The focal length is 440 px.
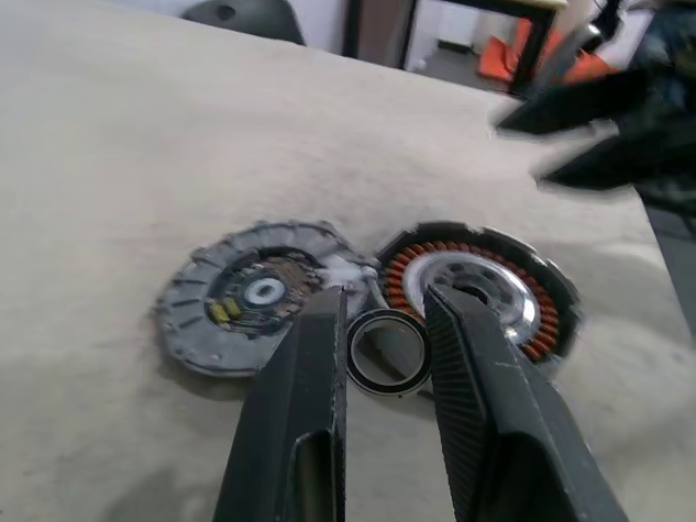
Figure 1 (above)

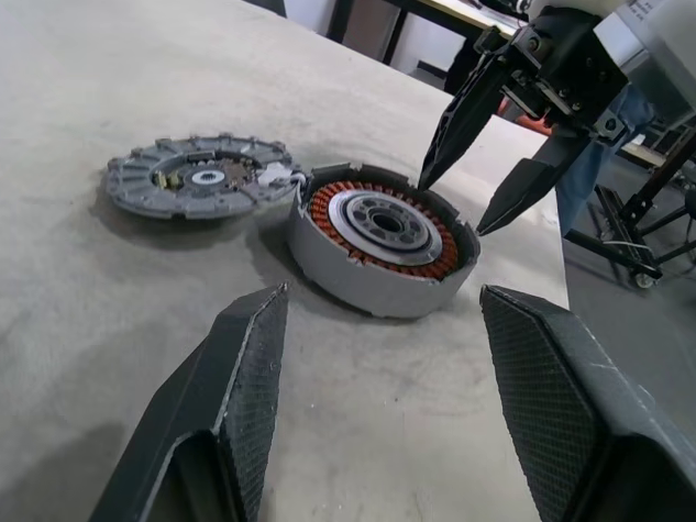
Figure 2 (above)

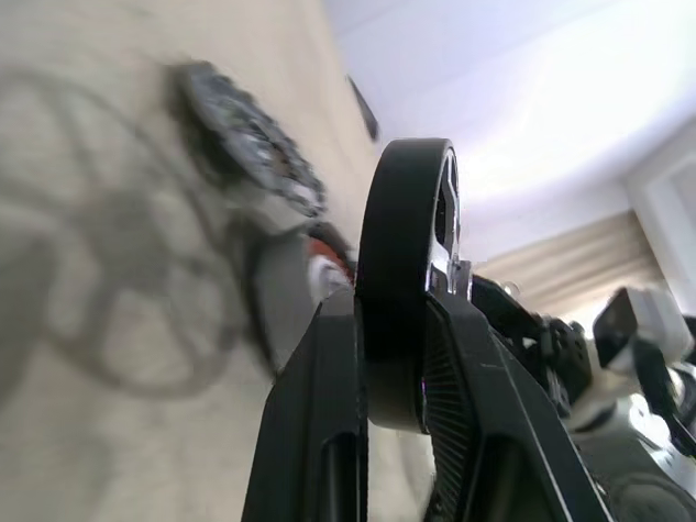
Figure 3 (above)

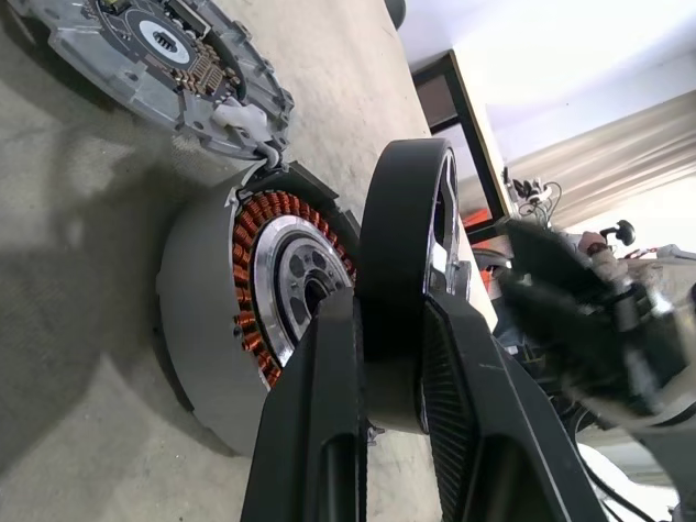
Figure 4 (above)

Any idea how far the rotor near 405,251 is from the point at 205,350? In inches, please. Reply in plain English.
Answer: The distance from the rotor near 405,251 to the point at 205,350 is 2 inches.
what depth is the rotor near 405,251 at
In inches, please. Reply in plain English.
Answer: From the viewpoint of this photo, the rotor near 405,251 is 4 inches away.
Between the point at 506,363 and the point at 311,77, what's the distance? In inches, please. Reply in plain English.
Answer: The real-world distance between the point at 506,363 and the point at 311,77 is approximately 10 inches.
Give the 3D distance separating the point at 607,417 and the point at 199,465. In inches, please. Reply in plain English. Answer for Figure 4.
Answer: Going straight from the point at 607,417 to the point at 199,465 covers 8 inches.
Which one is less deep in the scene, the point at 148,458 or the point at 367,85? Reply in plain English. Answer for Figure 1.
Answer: Between the point at 148,458 and the point at 367,85, the lens is nearest to the point at 148,458.
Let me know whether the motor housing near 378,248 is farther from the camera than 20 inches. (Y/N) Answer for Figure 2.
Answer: N
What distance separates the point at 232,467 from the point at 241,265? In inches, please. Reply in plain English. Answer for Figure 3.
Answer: A string stretched from the point at 232,467 to the point at 241,265 would measure 3 inches.
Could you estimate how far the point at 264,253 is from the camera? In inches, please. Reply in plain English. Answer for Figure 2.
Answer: The point at 264,253 sits 8 inches from the camera.
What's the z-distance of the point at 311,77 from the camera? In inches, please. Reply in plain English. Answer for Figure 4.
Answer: Seen from the camera, the point at 311,77 lies at a depth of 11 inches.
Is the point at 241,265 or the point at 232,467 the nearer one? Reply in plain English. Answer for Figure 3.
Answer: Between the point at 241,265 and the point at 232,467, the one that comes first in depth is the point at 232,467.
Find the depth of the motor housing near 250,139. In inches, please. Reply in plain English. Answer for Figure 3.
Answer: Seen from the camera, the motor housing near 250,139 lies at a depth of 8 inches.
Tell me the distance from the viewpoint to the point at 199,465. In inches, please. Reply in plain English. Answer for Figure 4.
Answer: The point at 199,465 appears at a camera distance of 4 inches.
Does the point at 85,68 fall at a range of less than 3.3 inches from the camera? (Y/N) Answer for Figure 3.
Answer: N
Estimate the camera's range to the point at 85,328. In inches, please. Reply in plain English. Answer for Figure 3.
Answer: The point at 85,328 lies at roughly 4 inches from the camera.
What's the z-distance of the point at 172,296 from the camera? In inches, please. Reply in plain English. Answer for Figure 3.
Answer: Seen from the camera, the point at 172,296 lies at a depth of 5 inches.
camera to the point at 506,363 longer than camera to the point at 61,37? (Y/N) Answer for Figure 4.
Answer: N
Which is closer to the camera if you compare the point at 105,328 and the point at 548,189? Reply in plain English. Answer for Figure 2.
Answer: Weighing the point at 105,328 against the point at 548,189 for camera distance, the nearer is the point at 105,328.
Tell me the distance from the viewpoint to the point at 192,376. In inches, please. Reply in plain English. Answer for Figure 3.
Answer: Relative to the camera, the point at 192,376 sits at a depth of 5 inches.
